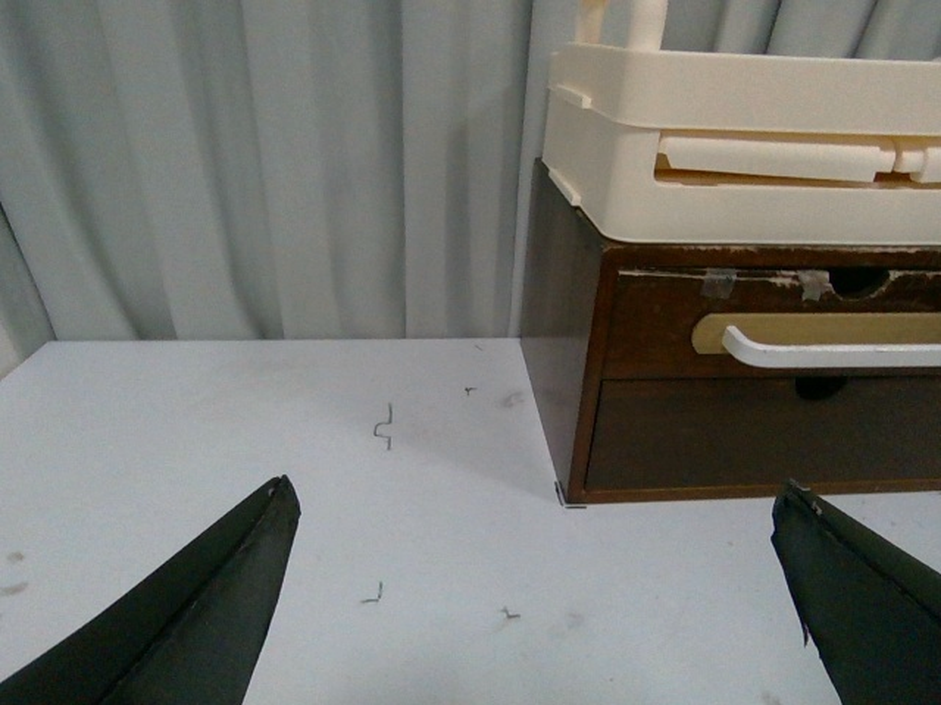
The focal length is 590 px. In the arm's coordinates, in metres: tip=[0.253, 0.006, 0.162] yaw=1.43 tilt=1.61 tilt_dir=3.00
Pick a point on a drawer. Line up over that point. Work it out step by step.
Drawer: at (838, 434)
Going straight down, the gripper lands: below the picture
Gap right in the picture: about 0.280 m
Gap up in the picture: about 0.283 m
Picture right, in the arm's axes = (cos(yaw), sin(yaw)) = (cos(1.43), sin(1.43)) = (0.140, 0.990)
Picture up, in the arm's axes = (-sin(yaw), cos(yaw)) = (-0.990, 0.140)
Move = gap right * picture right + gap up * picture up = 0.280 * (0.140, 0.990) + 0.283 * (-0.990, 0.140) = (-0.241, 0.317) m
Target = tip + move = (0.253, 0.006) + (-0.241, 0.317) = (0.012, 0.323) m
Length of the move = sqrt((-0.241)^2 + 0.317^2) = 0.398 m
Lined up before the move (within 0.02 m)? 0.398 >= 0.02, so no
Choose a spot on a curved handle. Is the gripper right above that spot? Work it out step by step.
Curved handle: at (753, 353)
Going straight down, the gripper lands: below the picture
Gap right in the picture: about 0.174 m
Gap up in the picture: about 0.243 m
Picture right, in the arm's axes = (cos(yaw), sin(yaw)) = (cos(1.43), sin(1.43)) = (0.140, 0.990)
Picture up, in the arm's axes = (-sin(yaw), cos(yaw)) = (-0.990, 0.140)
Move = gap right * picture right + gap up * picture up = 0.174 * (0.140, 0.990) + 0.243 * (-0.990, 0.140) = (-0.216, 0.206) m
Target = tip + move = (0.253, 0.006) + (-0.216, 0.206) = (0.037, 0.212) m
Length of the move = sqrt((-0.216)^2 + 0.206^2) = 0.298 m
Lined up (within 0.02 m)? 0.298 >= 0.02, so no
